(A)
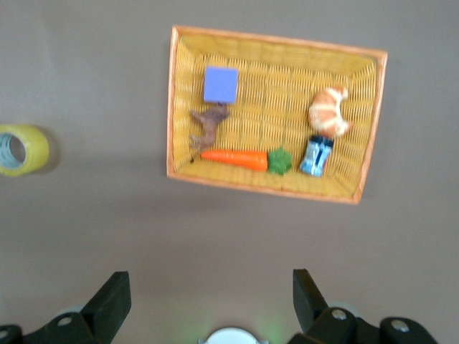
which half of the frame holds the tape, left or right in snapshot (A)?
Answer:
left
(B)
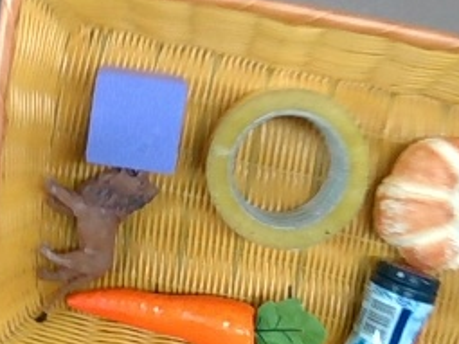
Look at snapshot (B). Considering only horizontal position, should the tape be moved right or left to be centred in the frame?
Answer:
left
